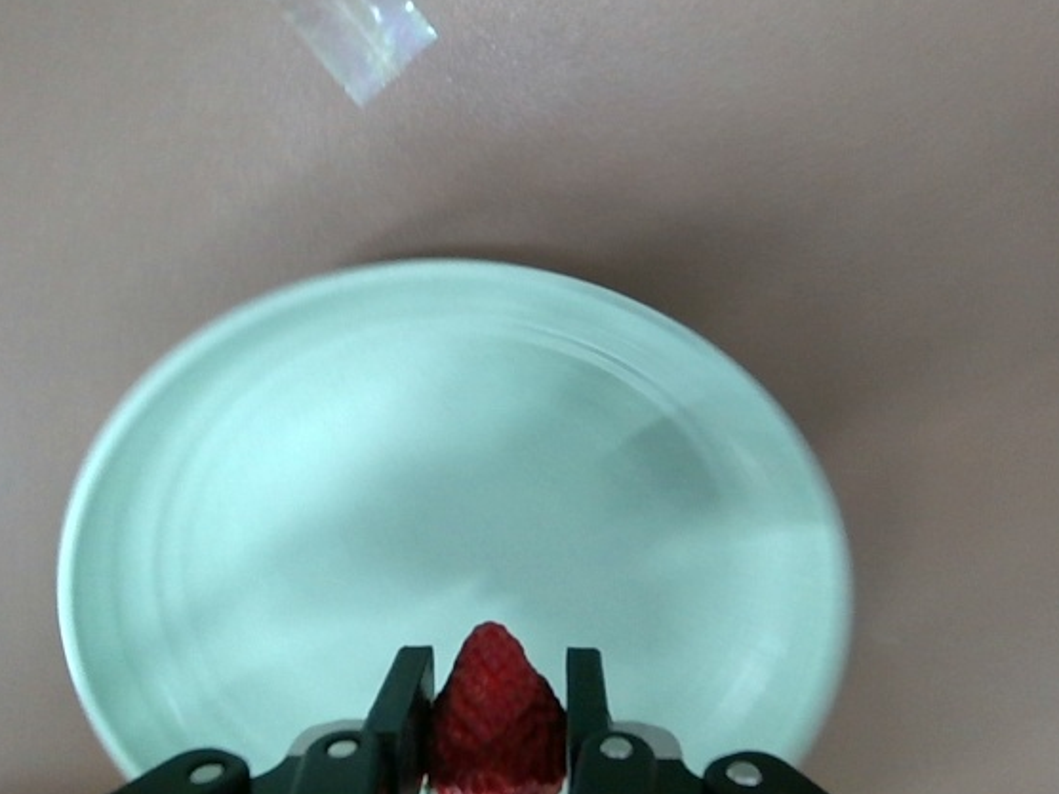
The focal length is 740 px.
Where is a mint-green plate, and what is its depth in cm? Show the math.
Pixel: (395, 456)
Opposite edges: (66, 519), (836, 514)
Size in pixels = √((836 - 66)² + (519 - 514)²) = 770 px
Real size ≈ 18.4 cm
Depth = focal length · real size / size in pixels = 740 · 18.4 / 770 = 17.7 cm
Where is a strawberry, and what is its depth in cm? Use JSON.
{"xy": [496, 737], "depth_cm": 13.5}
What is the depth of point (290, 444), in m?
0.189
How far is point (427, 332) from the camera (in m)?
0.180
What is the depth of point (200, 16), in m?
0.160
